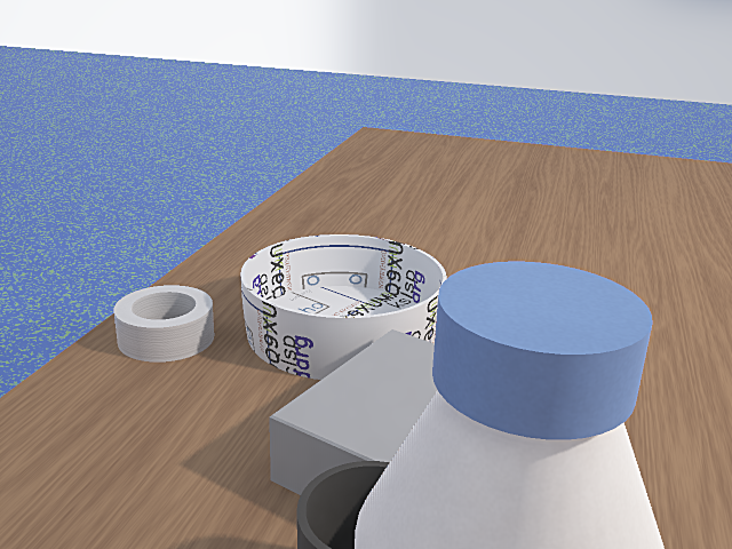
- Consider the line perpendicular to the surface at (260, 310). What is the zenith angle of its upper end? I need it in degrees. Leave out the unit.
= 89
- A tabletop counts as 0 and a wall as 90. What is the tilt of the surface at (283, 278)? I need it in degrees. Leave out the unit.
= 86
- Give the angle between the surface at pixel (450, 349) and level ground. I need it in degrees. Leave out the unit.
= 90
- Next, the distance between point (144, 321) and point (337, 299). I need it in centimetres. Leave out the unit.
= 11.3
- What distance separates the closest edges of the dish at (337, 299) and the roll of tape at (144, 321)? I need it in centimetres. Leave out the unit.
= 1.5
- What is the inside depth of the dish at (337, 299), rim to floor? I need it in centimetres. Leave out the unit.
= 3.1
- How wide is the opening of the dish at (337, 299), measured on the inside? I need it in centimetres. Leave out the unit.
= 10.2
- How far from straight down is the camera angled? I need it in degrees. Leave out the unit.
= 66
